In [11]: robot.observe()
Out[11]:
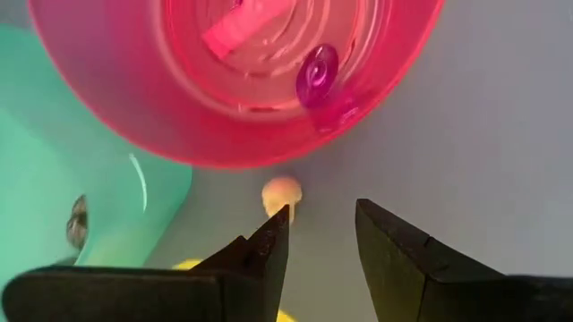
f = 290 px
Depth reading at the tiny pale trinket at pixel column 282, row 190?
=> 4.9 inches
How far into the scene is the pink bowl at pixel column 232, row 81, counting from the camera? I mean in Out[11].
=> 4.8 inches
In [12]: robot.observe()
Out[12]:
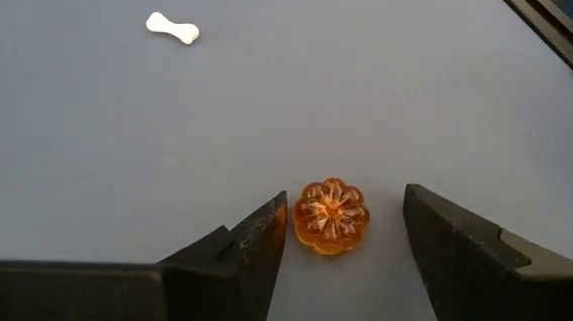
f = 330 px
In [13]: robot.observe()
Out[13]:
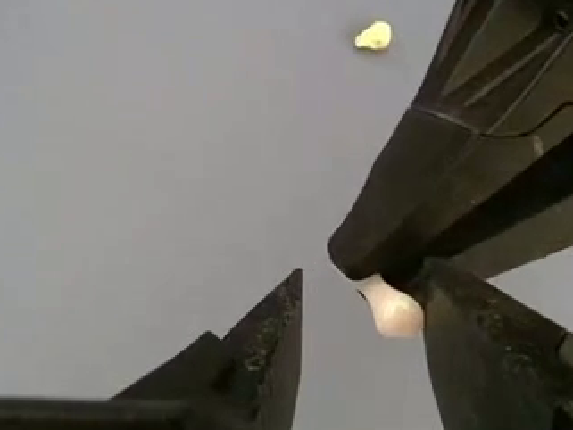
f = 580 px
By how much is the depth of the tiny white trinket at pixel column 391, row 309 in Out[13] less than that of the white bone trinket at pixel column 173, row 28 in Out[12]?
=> 1.6 inches
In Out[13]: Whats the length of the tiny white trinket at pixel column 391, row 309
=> 0.5 inches
